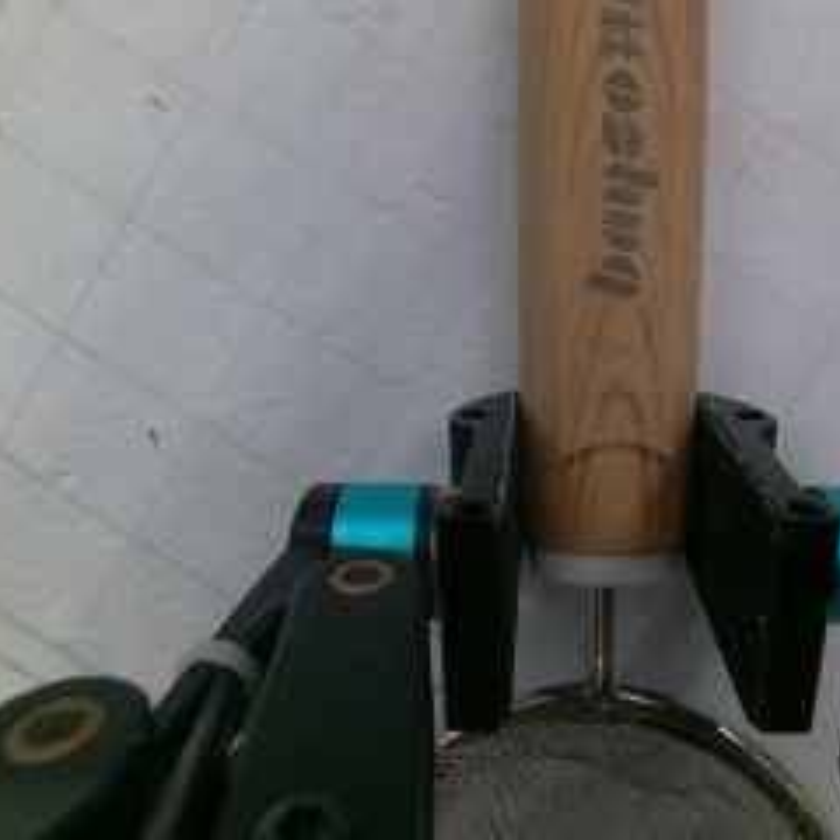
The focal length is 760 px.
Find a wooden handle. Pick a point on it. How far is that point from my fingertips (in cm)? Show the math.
Where the fingertips would meet: pixel (596, 470), depth ≈ 11.4 cm
Wooden handle: pixel (617, 50), depth ≈ 7.8 cm
Forward = object depth − fingertip depth = 7.8 − 11.4 = -3.6 cm
Right of the fingertips ≈ -0.1 cm
Down from the fingertips ≈ -4.6 cm
Total distance = √(forward² + right² + down²) = √((-3.6)² + (-0.1)² + (-4.6)²) = 5.8 cm
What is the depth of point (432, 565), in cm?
7.4
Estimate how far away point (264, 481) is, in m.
0.112
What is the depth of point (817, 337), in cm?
11.0
